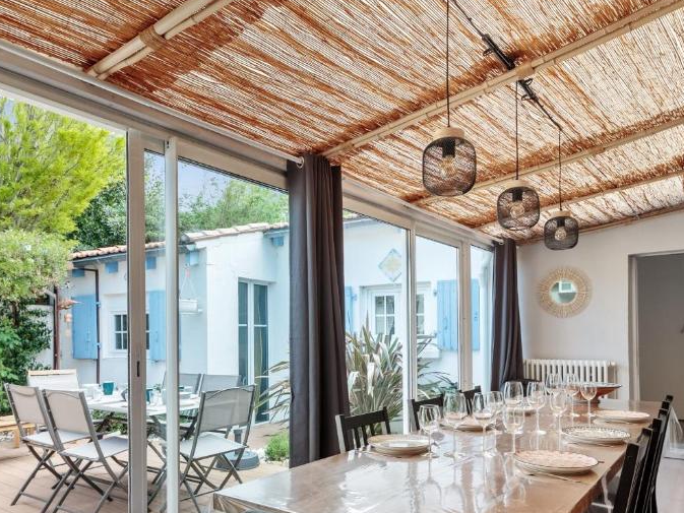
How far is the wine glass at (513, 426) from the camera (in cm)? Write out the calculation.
Endpoints: (513, 406), (513, 453)
Real size: about 19.0 cm
Size in pixels = 453 - 406 = 47 px
Focal length: about 530 px
Depth = focal length * real size / size in pixels = 530 * 19.0 / 47 = 214.3 cm
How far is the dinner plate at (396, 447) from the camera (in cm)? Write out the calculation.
Endpoints: (369, 446), (430, 445)
Real size: about 24.9 cm
Size in pixels = sqrt((430 - 369)^2 + (446 - 445)^2) = 61 px
Depth = focal length * real size / size in pixels = 530 * 24.9 / 61 = 216.3 cm
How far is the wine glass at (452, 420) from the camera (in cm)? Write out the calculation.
Endpoints: (455, 390), (455, 455)
Real size: about 30.0 cm
Size in pixels = 455 - 390 = 65 px
Depth = focal length * real size / size in pixels = 530 * 30.0 / 65 = 244.6 cm
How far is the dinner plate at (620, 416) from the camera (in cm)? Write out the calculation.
Endpoints: (595, 415), (651, 417)
Real size: about 30.9 cm
Size in pixels = sqrt((651 - 595)^2 + (417 - 415)^2) = 56 px
Depth = focal length * real size / size in pixels = 530 * 30.9 / 56 = 292.4 cm
